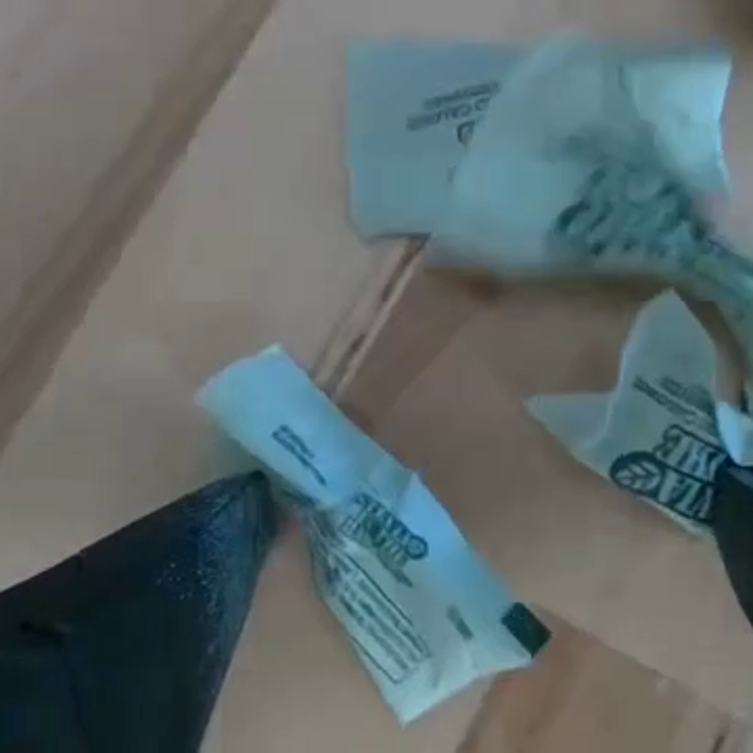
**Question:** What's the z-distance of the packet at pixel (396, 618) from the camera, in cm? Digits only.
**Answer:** 9

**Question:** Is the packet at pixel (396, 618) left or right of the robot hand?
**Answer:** left

